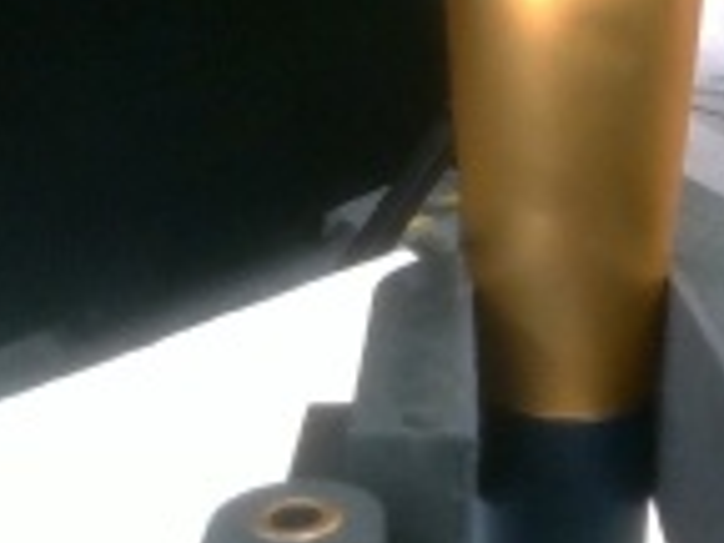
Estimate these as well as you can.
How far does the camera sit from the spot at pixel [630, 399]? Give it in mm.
The camera is 89 mm from the spot at pixel [630, 399].
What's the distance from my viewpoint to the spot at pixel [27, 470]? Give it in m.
Approximately 0.381 m.
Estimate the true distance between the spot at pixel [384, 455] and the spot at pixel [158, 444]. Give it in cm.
~33.2 cm
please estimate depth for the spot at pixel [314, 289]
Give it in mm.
Around 471 mm.
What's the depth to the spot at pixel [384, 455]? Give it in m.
It's about 0.071 m away.
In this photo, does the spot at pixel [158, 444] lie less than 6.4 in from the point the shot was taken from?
no
